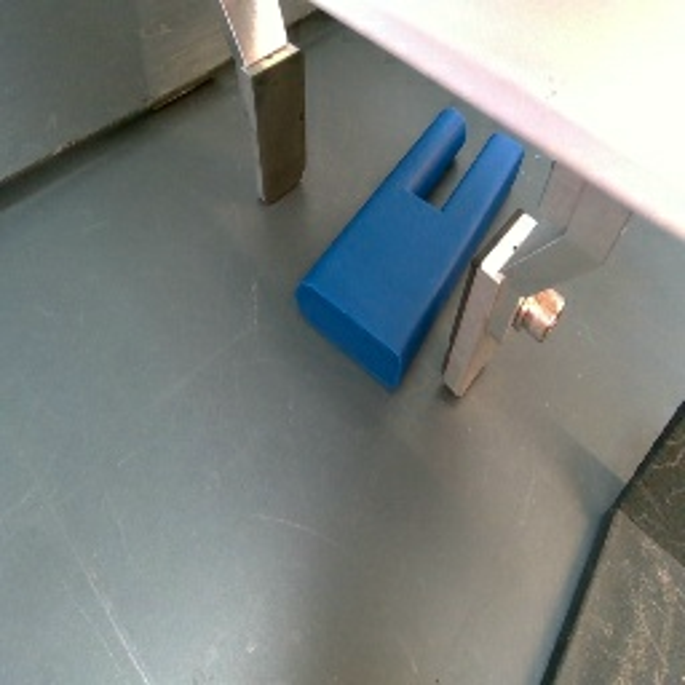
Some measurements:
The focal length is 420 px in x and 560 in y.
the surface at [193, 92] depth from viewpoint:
8 inches.
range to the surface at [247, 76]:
6 inches.
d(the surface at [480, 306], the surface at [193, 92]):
6 inches.
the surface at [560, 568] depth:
4 inches.
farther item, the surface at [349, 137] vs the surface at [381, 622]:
The surface at [349, 137].
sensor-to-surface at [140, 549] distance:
4 inches.
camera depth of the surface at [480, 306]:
4 inches.
